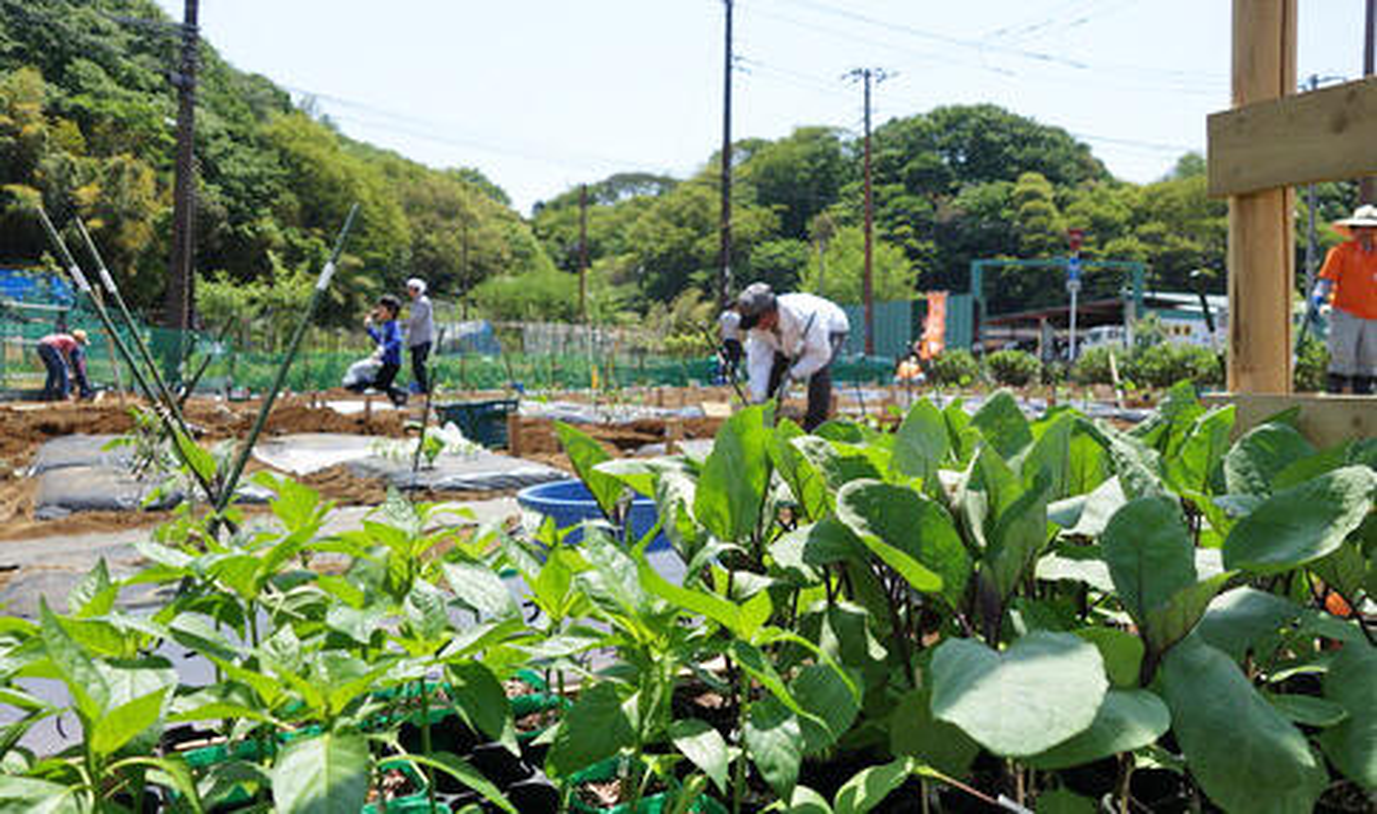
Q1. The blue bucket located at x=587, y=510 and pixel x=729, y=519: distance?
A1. about 4.4 feet

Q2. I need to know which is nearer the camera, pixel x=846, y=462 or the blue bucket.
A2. pixel x=846, y=462

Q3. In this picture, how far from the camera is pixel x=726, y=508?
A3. about 5.9 feet

